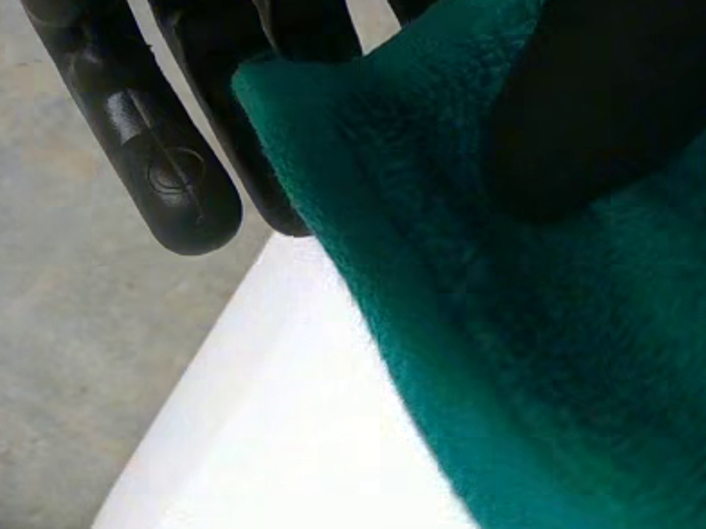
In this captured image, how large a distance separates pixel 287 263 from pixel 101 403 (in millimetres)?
189

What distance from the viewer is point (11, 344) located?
506 mm

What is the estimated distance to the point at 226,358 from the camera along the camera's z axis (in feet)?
1.51

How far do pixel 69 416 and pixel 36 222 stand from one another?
145 millimetres

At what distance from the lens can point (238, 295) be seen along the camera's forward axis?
0.52 m

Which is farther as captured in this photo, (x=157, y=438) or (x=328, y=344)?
(x=157, y=438)

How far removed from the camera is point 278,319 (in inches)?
16.31

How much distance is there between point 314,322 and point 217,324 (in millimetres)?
194

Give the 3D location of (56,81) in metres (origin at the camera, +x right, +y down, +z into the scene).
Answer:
(-0.199, -0.123, 0.479)

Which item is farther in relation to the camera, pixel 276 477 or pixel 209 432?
pixel 209 432

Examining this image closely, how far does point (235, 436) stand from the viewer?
1.226 ft

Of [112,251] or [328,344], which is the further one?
[112,251]

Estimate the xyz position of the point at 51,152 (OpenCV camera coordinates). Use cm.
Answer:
(-20.5, -7.7, 48.7)

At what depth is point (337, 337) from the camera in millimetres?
329

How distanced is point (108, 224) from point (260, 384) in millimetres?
197

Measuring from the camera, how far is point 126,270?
0.52 metres

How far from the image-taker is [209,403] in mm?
440
